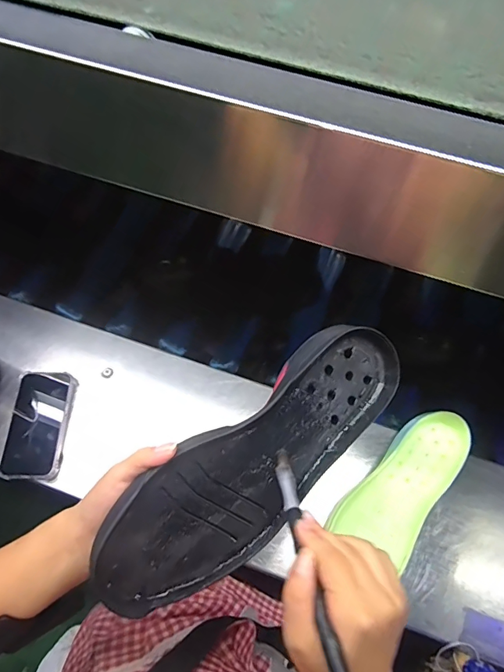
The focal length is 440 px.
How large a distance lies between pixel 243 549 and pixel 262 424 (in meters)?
0.107

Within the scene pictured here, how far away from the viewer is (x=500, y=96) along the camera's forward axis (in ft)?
0.974

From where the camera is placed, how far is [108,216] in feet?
2.770

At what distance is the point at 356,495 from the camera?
0.543 meters

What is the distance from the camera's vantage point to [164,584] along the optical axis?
12.78 inches

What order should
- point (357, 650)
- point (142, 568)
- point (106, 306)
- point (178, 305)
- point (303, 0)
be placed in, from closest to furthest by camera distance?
point (357, 650), point (142, 568), point (303, 0), point (178, 305), point (106, 306)

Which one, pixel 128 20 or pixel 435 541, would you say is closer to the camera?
pixel 128 20

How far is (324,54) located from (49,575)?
16.84 inches

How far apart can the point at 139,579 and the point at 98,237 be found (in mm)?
659

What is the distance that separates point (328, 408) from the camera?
0.386m

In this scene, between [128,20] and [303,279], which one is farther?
[303,279]

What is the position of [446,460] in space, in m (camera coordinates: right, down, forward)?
(0.256, 0.167, 0.554)

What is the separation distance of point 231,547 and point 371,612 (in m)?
0.142

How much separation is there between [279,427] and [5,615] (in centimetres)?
25.5

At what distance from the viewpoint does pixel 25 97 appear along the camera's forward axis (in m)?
0.611

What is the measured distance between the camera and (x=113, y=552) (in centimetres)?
31.2

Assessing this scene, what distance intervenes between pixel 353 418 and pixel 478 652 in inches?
13.90

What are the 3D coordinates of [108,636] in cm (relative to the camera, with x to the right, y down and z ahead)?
(-14.9, 31.3, 42.4)

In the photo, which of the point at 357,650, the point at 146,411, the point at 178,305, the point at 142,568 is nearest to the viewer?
the point at 357,650

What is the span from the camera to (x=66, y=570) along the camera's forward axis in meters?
0.328

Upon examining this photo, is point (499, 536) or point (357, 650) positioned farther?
point (499, 536)

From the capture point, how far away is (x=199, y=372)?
655 millimetres

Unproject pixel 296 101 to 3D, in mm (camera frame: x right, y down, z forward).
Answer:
(27, -140, 281)
